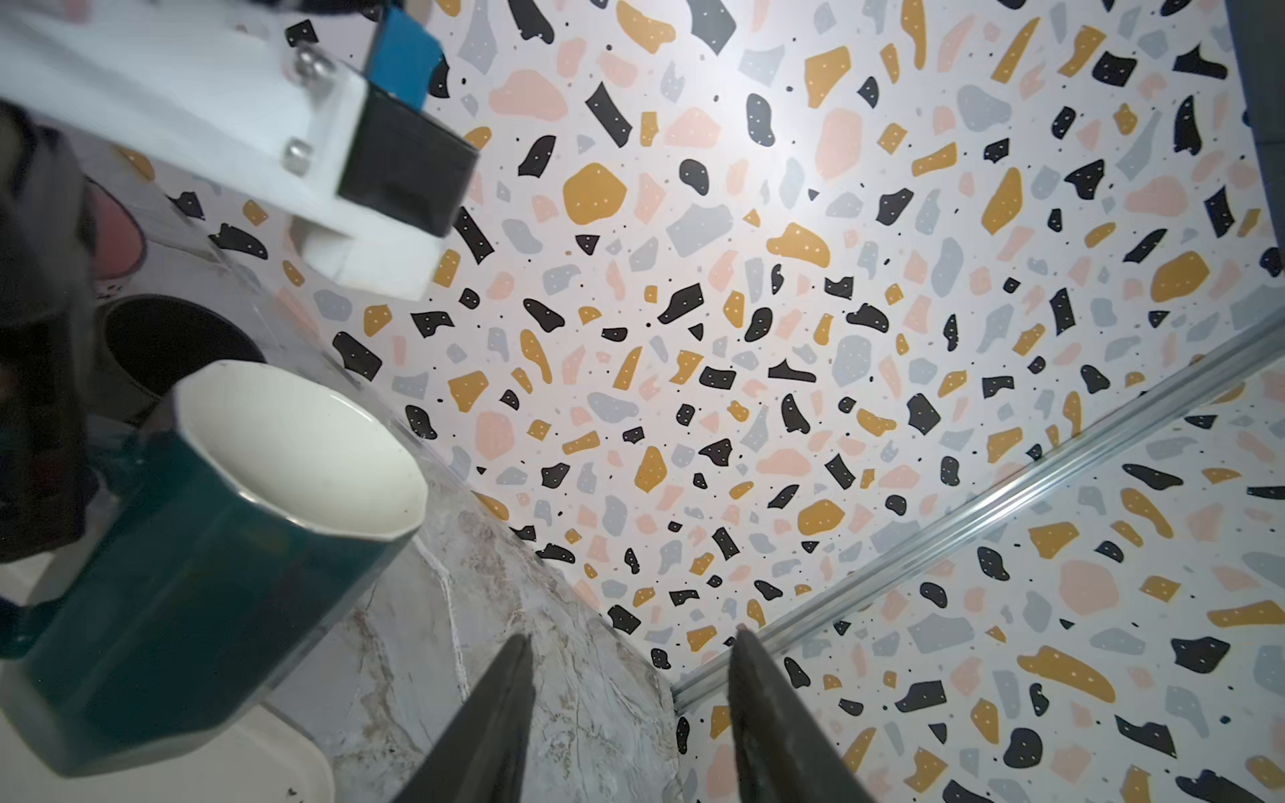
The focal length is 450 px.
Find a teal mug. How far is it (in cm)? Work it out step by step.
Location: (203, 597)
Edges: (120, 503), (291, 668)
Apparent size = sqrt((291 - 120)^2 + (668 - 503)^2) = 238 px
Actual size ≈ 6.6 cm
Distance = focal length * actual size / apparent size = 450 * 6.6 / 238 = 12.5 cm
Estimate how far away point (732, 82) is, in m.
0.452
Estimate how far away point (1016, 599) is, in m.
0.561
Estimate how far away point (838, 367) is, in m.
0.567
